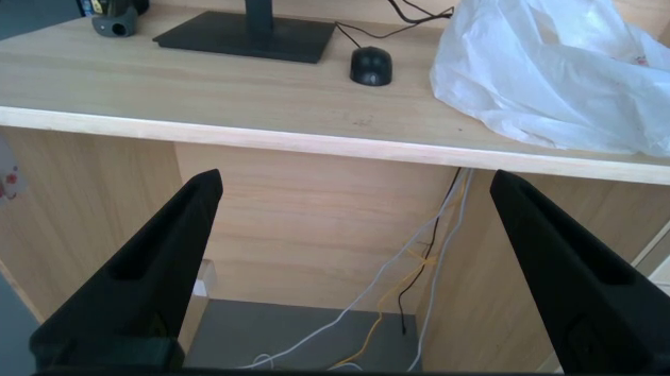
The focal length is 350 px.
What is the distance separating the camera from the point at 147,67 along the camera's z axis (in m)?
0.397

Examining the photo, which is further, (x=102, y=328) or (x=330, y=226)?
(x=330, y=226)

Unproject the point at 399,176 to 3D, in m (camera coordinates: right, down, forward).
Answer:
(0.152, -0.026, 0.832)

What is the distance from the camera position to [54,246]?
1.636 ft

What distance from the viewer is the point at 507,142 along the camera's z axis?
31.4 cm

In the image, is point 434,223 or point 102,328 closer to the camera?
point 102,328

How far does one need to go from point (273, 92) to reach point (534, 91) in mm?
245

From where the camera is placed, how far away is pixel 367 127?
1.037 ft

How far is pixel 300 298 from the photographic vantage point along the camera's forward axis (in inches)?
44.26

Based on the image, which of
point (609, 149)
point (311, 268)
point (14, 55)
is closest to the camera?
point (609, 149)

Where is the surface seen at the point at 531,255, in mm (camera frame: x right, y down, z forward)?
(59, 20, 104)

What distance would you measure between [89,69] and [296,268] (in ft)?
2.524

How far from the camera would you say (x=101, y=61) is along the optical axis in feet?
1.328

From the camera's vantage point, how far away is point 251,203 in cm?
90.7

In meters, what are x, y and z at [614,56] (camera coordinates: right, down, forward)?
(0.351, -0.166, 0.439)

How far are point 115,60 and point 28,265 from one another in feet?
0.984

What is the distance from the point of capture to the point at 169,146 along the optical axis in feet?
2.626

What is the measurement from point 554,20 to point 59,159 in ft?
2.277

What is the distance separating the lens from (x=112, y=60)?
0.407 metres

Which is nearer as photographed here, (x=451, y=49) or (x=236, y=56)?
(x=451, y=49)

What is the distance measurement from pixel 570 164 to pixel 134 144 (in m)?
0.696

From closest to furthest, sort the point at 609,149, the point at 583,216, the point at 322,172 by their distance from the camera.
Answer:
the point at 609,149 → the point at 583,216 → the point at 322,172

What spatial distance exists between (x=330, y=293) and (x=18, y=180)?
84.1cm
